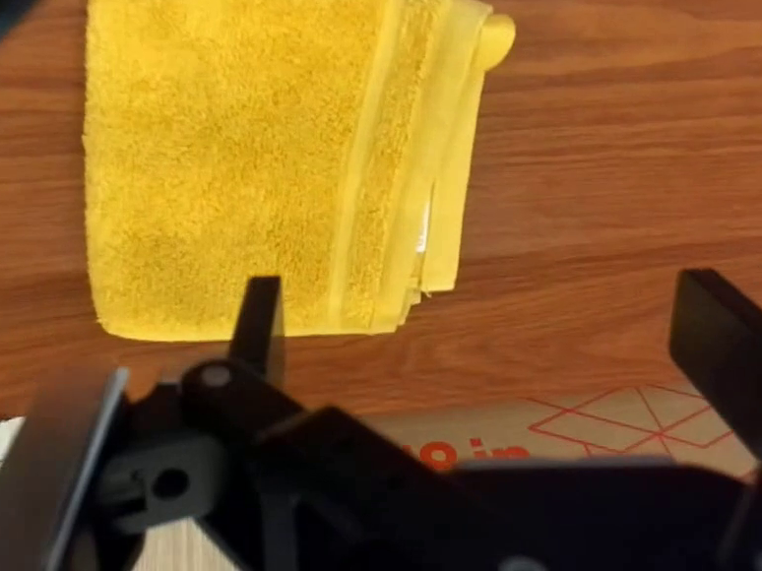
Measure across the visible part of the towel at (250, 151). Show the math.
Physical size ≈ 17.8 cm
Edge pixels: (84, 128), (467, 181)
Apparent size = sqrt((467 - 84)^2 + (181 - 128)^2) = 387 px
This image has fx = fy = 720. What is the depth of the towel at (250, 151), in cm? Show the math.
Depth = focal length * physical size / apparent size = 720 * 17.8 / 387 = 33.1 cm
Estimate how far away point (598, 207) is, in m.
0.394
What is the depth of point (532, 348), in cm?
42.7
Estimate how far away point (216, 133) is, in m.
0.323
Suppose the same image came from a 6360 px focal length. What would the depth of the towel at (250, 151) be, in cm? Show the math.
Depth = focal length * physical size / apparent size = 6360 * 17.8 / 387 = 292.5 cm
